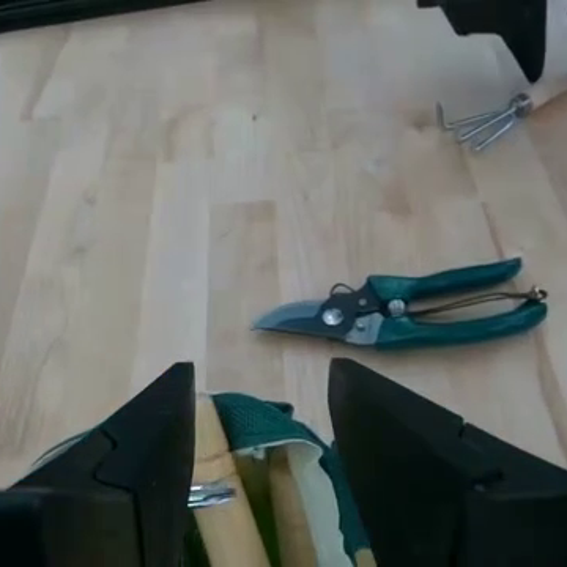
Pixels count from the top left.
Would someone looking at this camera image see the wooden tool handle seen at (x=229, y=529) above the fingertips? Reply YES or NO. NO
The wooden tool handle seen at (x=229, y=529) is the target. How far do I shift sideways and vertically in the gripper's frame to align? left by 0.5 centimeters, down by 5.8 centimeters
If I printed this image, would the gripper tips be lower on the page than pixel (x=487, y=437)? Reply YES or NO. NO
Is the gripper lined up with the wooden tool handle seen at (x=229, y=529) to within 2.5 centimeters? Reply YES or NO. NO
